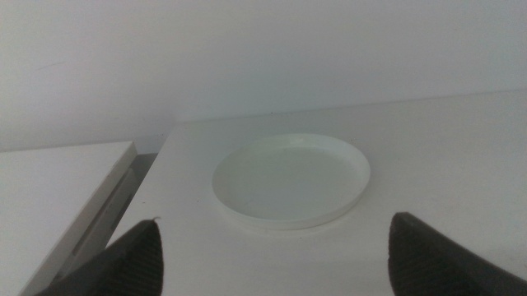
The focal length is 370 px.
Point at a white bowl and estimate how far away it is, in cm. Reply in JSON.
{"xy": [290, 182], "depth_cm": 44.5}
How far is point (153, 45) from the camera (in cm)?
57.6
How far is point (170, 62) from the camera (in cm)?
58.9
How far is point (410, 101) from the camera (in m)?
0.605
